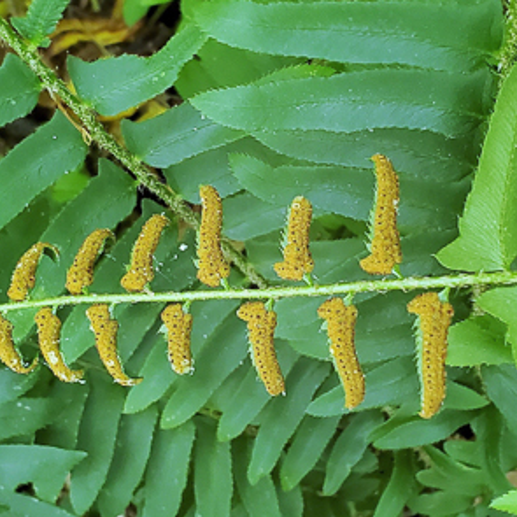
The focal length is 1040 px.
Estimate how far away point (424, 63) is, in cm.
16.6
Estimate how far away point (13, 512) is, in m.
0.236
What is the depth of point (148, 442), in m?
0.232
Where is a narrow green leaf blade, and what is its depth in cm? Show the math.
Location: (351, 100)
Edges: (193, 104), (481, 97)
Size in the image = sqrt((481 - 193)**2 + (104 - 97)**2) = 288 px
Actual size ~ 4.6 cm
Depth = focal length * actual size / size in the image = 1040 * 4.6 / 288 = 16.6 cm
